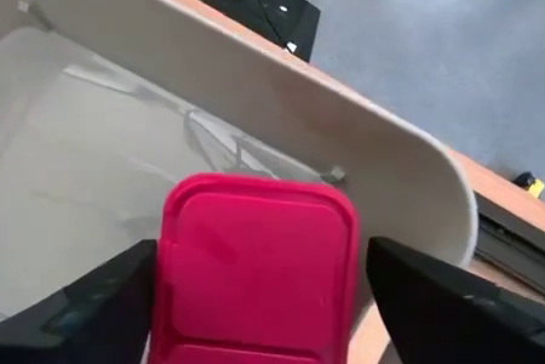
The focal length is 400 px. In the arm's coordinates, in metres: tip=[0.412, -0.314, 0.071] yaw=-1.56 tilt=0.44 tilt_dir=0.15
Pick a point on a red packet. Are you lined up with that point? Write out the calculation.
Red packet: pixel (254, 294)
Where the gripper would land: (262, 262)
Error right in the image ≈ -0.003 m
Error up in the image ≈ -0.006 m
Image right, in the arm's axes = (cos(yaw), sin(yaw)) = (cos(-1.56), sin(-1.56)) = (0.011, -1.000)
Image up, in the arm's axes = (-sin(yaw), cos(yaw)) = (1.000, 0.011)
Move = error right * image right + error up * image up = -0.003 * (0.011, -1.000) + (-0.006) * (1.000, 0.011) = (-0.006, 0.003) m
Goal = tip + move = (0.412, -0.314) + (-0.006, 0.003) = (0.406, -0.311) m
Distance to move = sqrt((-0.006)^2 + 0.003^2) = 0.007 m
Lined up (within 0.02 m)? 0.007 < 0.02, so yes
